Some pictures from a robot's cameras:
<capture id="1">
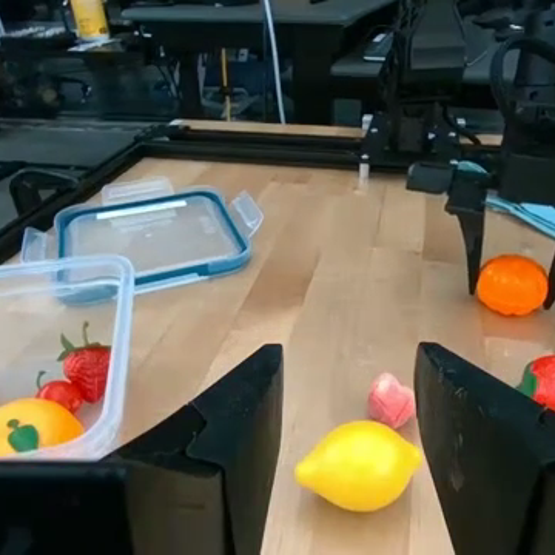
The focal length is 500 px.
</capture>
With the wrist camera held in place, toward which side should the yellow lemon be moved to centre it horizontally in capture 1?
left

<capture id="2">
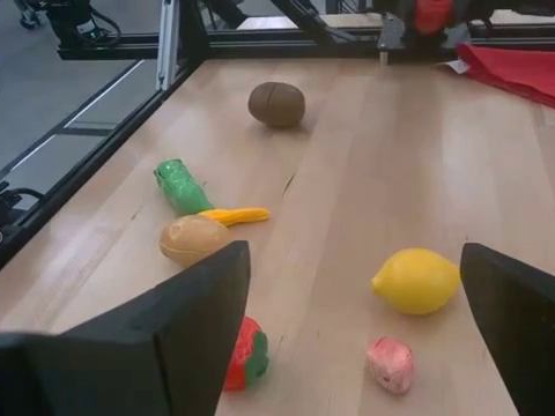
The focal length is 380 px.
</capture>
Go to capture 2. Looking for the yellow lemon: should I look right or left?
right

